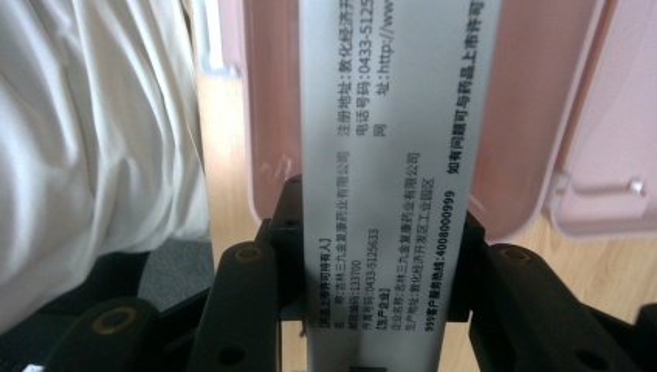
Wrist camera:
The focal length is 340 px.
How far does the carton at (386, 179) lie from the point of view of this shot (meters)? 0.065 meters
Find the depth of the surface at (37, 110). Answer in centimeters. 22.7 centimeters
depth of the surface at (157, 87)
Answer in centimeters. 28.3 centimeters
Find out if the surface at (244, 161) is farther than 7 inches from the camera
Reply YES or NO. YES
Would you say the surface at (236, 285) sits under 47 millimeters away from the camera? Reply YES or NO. NO
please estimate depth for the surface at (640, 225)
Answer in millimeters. 214 millimeters
